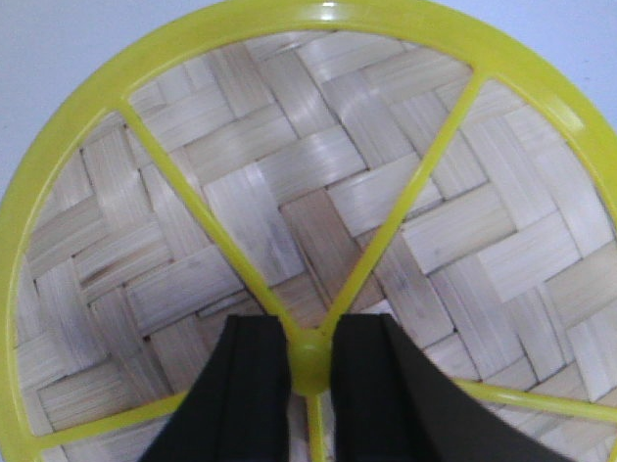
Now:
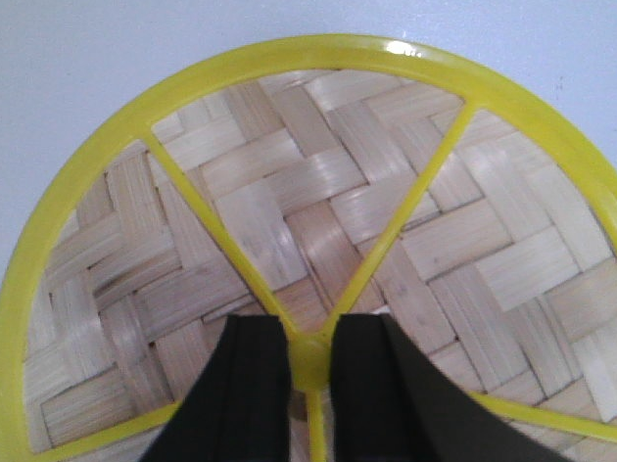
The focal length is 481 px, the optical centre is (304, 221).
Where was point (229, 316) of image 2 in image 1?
on the gripper
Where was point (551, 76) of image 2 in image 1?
hidden
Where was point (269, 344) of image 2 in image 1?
on the gripper
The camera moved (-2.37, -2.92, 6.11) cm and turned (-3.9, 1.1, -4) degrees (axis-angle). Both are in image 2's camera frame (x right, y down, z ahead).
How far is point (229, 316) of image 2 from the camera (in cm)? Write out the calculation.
In image 1: it moves with the camera, so can't triangulate
Estimated depth: about 11.0 cm
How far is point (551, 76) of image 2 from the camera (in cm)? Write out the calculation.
In image 1: hidden, so can't triangulate
Estimated depth: about 30.5 cm
